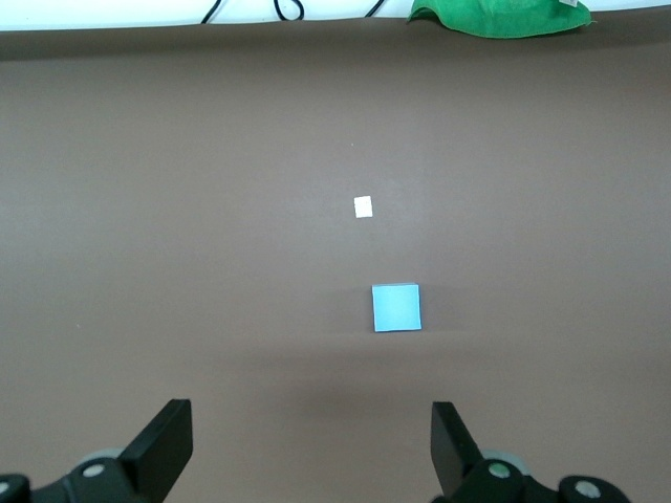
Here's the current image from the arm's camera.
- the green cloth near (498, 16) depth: 55.5 centimetres
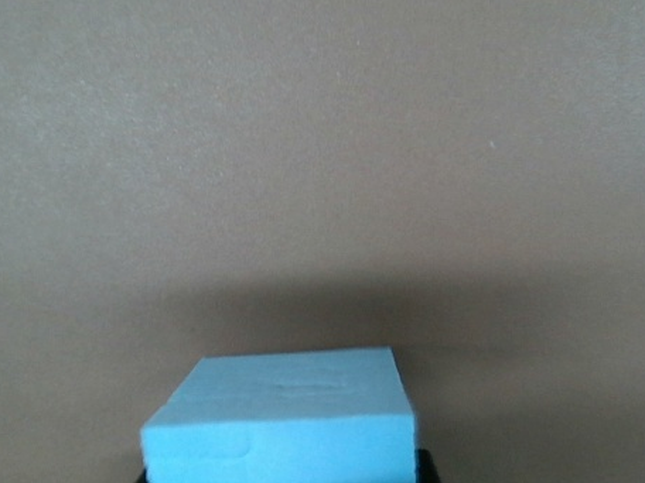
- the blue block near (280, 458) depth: 11.8 centimetres
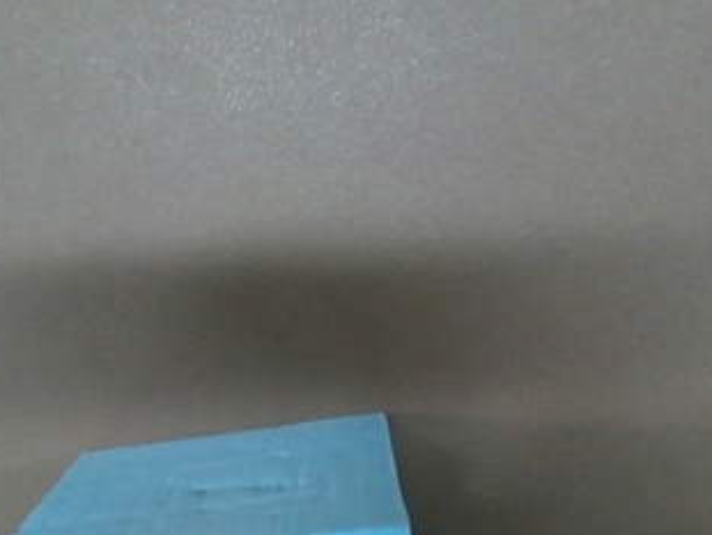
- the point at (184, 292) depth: 15.6 centimetres
